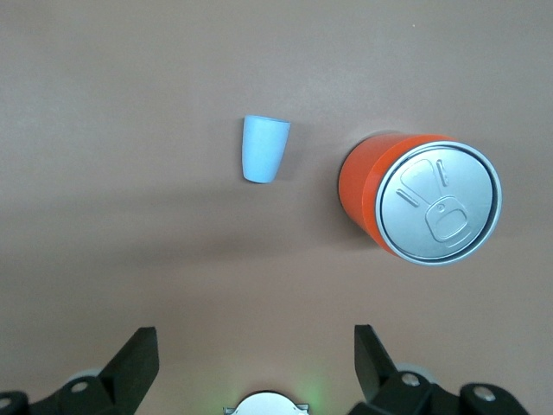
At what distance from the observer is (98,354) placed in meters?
0.702

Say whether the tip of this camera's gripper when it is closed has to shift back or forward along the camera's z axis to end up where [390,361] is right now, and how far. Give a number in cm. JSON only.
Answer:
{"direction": "back", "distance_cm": 4.5}

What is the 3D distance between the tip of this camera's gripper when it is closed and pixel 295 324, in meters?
0.558

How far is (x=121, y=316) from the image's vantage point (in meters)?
0.683

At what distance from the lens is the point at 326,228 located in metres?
0.644

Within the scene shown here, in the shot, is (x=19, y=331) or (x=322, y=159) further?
(x=19, y=331)

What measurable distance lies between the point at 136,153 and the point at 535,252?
79.3 centimetres

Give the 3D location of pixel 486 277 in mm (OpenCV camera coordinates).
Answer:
(420, 137, 668)

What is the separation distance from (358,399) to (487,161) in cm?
58.1

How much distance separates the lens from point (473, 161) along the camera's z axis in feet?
1.374

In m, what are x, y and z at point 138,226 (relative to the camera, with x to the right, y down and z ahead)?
(-0.269, 0.033, 0.640)

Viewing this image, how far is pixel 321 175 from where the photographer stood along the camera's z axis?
0.622 m

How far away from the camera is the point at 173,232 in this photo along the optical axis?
25.35 inches

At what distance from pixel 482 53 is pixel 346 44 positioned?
9.32 inches

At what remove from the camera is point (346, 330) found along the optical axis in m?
0.695

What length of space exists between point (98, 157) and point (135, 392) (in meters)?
0.574

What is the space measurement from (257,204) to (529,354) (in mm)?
661

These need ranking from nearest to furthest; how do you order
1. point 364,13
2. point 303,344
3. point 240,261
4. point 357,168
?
point 357,168, point 364,13, point 240,261, point 303,344

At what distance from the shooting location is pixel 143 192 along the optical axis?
626 mm

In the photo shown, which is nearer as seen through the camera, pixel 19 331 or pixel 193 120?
pixel 193 120

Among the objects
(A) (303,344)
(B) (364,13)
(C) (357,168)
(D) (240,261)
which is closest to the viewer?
(C) (357,168)

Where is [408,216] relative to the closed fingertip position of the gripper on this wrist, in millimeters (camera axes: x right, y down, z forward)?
(179, -50, 268)

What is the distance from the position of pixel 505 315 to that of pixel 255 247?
1.761 ft

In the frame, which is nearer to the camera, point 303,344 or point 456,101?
point 456,101

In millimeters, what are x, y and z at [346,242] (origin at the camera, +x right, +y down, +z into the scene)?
(131, 65, 651)

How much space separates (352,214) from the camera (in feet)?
1.827

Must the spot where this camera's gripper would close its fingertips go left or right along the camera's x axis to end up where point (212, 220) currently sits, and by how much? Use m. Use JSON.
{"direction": "left", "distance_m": 0.115}
